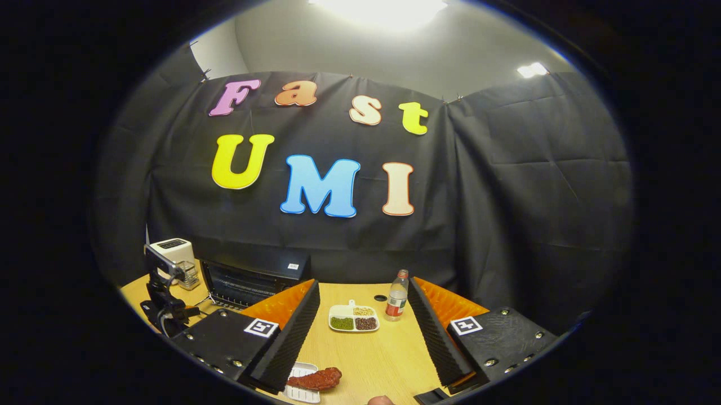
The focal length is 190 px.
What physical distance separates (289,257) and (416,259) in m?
0.612

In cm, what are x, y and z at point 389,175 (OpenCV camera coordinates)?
(12.7, -16.3, 83.8)

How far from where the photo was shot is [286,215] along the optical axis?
0.761 meters

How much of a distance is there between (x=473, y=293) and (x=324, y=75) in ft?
5.303

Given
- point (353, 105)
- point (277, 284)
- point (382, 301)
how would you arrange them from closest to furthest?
point (277, 284) < point (382, 301) < point (353, 105)

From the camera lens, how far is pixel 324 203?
0.791 m

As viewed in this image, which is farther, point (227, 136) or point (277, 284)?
point (227, 136)

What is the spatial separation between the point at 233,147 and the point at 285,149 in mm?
286

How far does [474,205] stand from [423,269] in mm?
464

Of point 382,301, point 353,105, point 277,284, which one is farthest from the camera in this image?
point 353,105

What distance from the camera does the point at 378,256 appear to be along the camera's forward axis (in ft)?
2.698

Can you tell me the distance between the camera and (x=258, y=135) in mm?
717

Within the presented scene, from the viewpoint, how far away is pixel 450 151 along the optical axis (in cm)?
93.9

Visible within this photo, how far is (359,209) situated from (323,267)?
1.131 feet

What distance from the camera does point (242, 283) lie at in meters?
0.485

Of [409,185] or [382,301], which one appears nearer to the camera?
[382,301]

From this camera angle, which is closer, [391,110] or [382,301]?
[382,301]

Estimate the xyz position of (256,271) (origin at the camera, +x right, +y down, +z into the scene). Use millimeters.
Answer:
(-286, 200, 403)

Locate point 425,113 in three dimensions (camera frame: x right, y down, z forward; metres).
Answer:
(0.382, -0.638, 0.920)

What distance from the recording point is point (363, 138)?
0.825 meters

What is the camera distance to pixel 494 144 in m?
0.726

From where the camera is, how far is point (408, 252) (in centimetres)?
85.1

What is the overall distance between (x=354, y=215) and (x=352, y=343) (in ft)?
1.925
